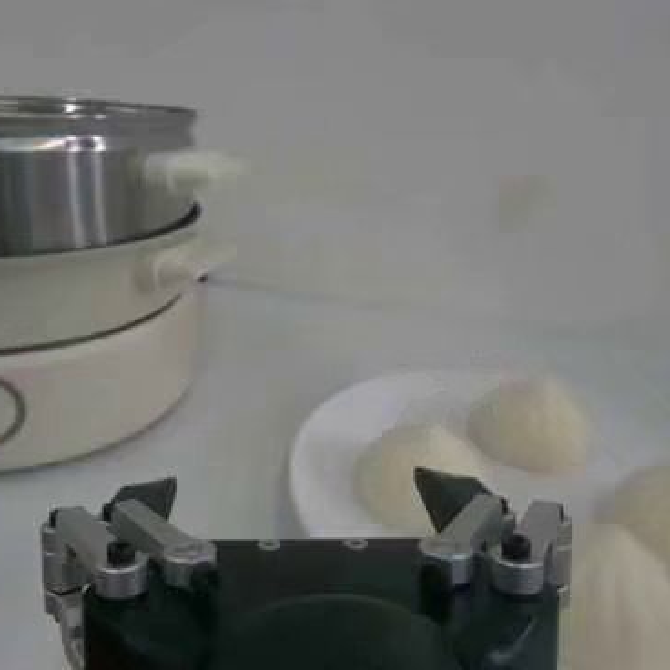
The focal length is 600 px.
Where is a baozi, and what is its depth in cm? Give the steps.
Location: (530, 425)
Opposite edges: (527, 379), (527, 470)
Size in pixels = 470 − 379 = 91 px
True size ≈ 7.1 cm
Distance from the camera = focal length × true size / size in pixels = 600 × 7.1 / 91 = 46.8 cm
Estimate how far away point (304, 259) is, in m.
0.728
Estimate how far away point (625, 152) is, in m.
0.600
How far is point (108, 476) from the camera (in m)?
0.401
